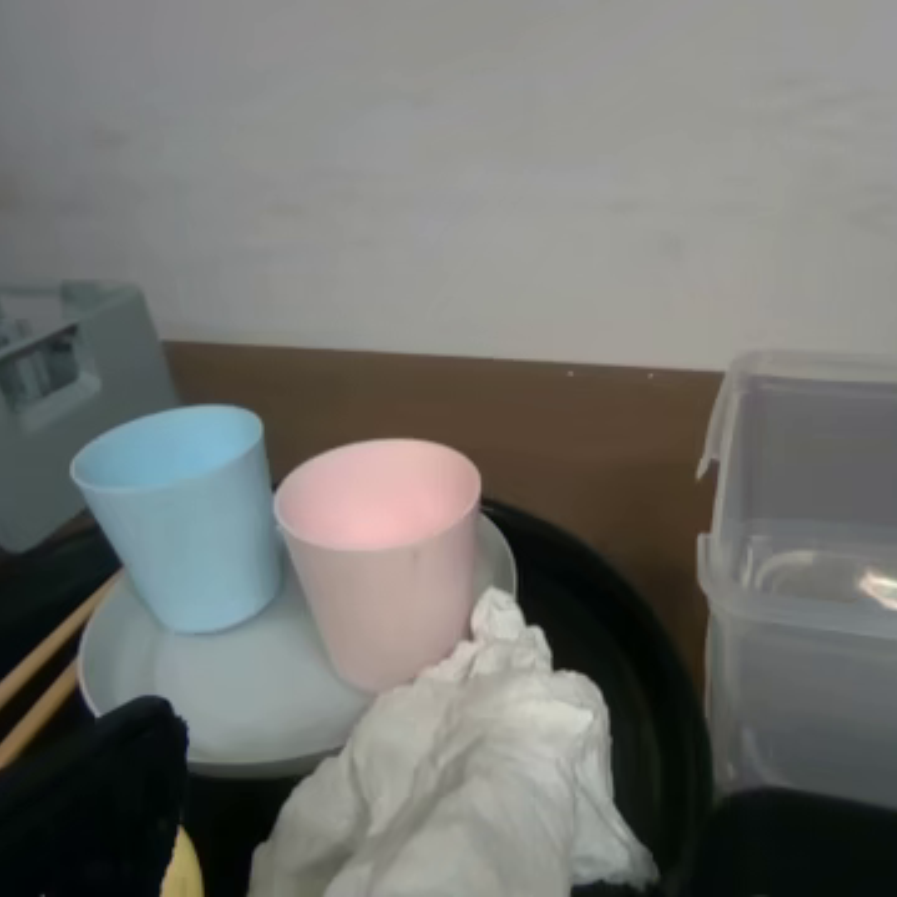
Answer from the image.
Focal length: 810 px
Q: Which side edge of the frame is the plate at pixel column 255, row 688 closest to: left or right?
A: left
Q: Would rotating the camera to the left push the blue cup at pixel column 150, row 499 further from the centre of view?
A: no
Q: Suppose someone pokes the plate at pixel column 255, row 688 so it slides left in the picture; does it go toward the centre or away from the centre of the frame?
A: away from the centre
